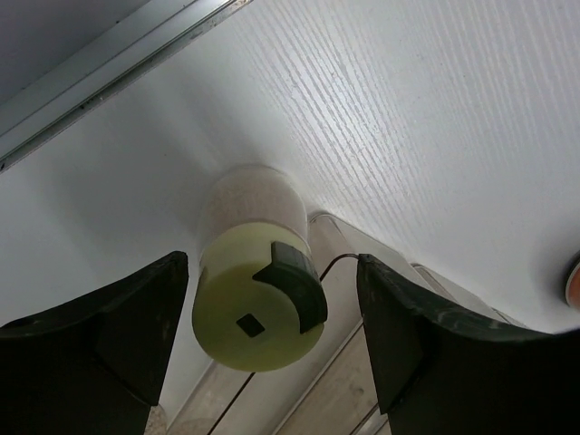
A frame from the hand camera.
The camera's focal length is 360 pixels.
the yellow-lidded bottle @ (258,313) camera range: 11.6 cm
